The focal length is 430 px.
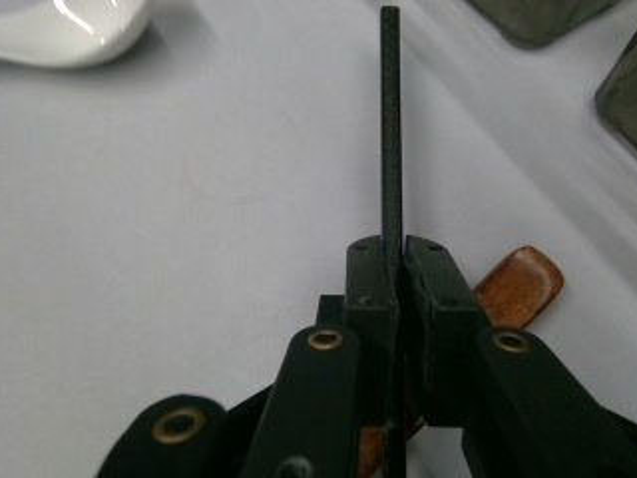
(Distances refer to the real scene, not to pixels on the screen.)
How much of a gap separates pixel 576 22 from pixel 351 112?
8.4 cm

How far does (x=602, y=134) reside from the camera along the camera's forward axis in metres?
0.13

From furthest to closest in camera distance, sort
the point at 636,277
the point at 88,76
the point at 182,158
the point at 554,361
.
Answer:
the point at 88,76 → the point at 182,158 → the point at 636,277 → the point at 554,361

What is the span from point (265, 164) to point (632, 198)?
0.365 feet

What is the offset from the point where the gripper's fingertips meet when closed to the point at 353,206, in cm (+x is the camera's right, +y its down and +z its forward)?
(-0.6, -1.7, 2.0)

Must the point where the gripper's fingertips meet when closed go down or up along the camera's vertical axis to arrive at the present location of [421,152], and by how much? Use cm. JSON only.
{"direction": "up", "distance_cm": 3.4}

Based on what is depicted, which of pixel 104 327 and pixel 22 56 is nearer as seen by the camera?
pixel 104 327

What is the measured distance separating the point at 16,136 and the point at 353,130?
0.393ft

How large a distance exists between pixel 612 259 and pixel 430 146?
61mm

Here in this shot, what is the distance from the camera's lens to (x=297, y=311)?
0.12 meters

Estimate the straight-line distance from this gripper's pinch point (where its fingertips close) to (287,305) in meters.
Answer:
0.03

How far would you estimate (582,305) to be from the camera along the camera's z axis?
0.361 feet

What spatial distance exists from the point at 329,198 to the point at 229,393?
6.2cm

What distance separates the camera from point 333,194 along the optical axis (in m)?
0.13

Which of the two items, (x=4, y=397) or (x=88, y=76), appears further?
(x=88, y=76)

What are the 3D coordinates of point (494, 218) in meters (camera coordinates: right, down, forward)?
(0.052, -0.006, 0.123)

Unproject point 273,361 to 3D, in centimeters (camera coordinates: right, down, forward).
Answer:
(-1.2, 3.3, 11.6)

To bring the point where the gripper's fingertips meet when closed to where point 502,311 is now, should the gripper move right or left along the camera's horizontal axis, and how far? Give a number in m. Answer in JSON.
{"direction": "right", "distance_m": 0.030}

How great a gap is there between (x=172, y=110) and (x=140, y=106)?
12mm

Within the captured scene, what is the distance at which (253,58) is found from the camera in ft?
0.53

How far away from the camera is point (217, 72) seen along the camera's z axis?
0.526 feet

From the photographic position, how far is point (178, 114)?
15.5 centimetres

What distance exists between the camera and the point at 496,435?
6.0 centimetres

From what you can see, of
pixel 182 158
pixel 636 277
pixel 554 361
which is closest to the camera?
pixel 554 361

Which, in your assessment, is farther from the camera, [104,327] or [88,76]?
[88,76]

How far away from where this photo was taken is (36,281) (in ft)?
0.45

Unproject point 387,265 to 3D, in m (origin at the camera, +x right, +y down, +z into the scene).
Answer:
(0.015, 0.006, 0.091)
